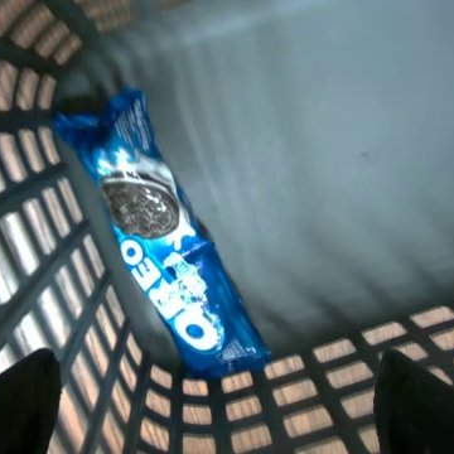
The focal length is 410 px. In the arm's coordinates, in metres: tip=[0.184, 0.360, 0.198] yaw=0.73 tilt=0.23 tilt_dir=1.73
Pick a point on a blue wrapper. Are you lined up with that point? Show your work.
Blue wrapper: pixel (169, 254)
Spot straight below the gripper: (179, 222)
Offset right in the image ~ -0.006 m
Offset up in the image ~ -0.019 m
Image right, in the arm's axes = (cos(yaw), sin(yaw)) = (cos(0.73), sin(0.73)) = (0.745, 0.667)
Image up, in the arm's axes = (-sin(yaw), cos(yaw)) = (-0.667, 0.745)
Move = offset right * image right + offset up * image up = -0.006 * (0.745, 0.667) + (-0.019) * (-0.667, 0.745) = (0.008, -0.018) m
New position = tip + move = (0.184, 0.360) + (0.008, -0.018) = (0.192, 0.342) m
Distance to move = sqrt(0.008**2 + (-0.018)**2) = 0.01970 m
Lined up (within 0.02 m)? 0.01970 < 0.02, so yes
